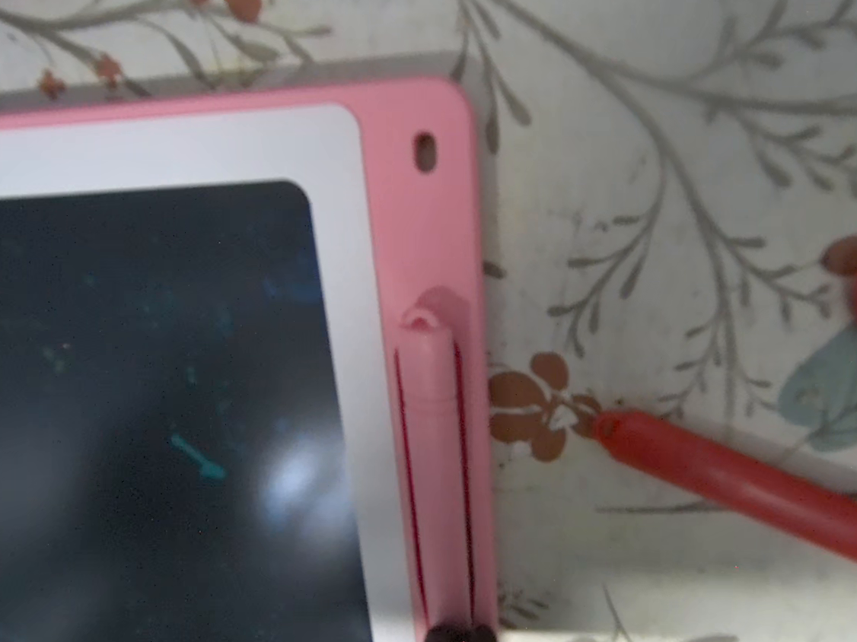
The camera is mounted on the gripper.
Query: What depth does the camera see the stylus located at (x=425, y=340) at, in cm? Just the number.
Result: 7.6
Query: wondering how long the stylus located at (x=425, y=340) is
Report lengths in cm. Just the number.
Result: 5.5
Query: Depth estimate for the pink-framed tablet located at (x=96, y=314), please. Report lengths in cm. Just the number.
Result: 8.3
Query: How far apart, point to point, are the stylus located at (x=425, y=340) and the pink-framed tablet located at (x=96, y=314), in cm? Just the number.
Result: 5.4
